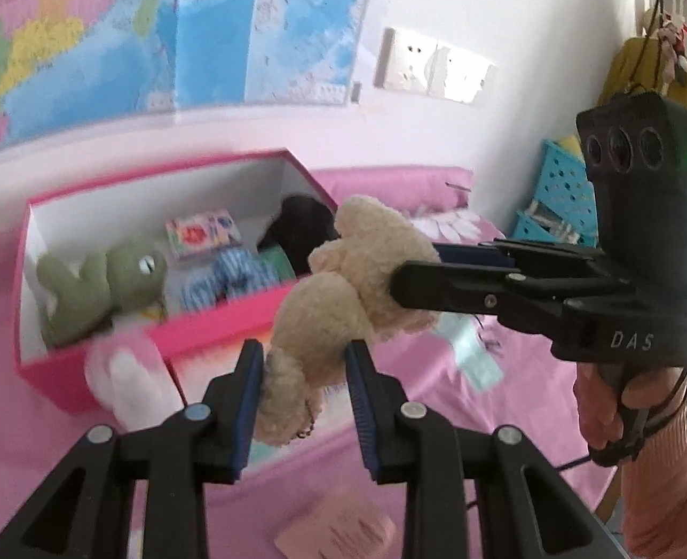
sensor-to-spot at pixel 281,537 distance: 17.5 cm
the spot at pixel 486,311 depth value: 11.3 cm
the spot at pixel 350,147 depth: 42.5 cm
depth excess of the spot at pixel 582,217 over the spot at pixel 285,355: 56.1 cm
the spot at pixel 229,113 depth value: 30.5 cm
